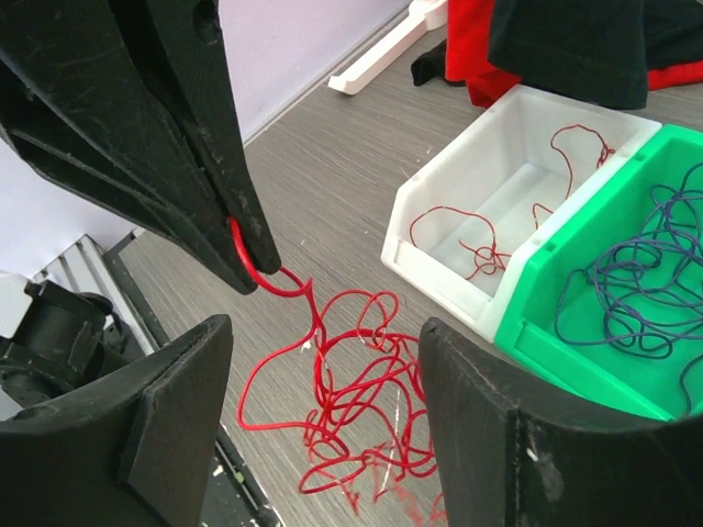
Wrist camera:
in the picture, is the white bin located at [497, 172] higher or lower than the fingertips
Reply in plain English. The white bin located at [497, 172] is higher in the picture.
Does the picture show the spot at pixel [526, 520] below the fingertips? Yes.
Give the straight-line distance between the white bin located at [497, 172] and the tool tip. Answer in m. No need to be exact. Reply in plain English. Around 0.33 metres to the white bin.
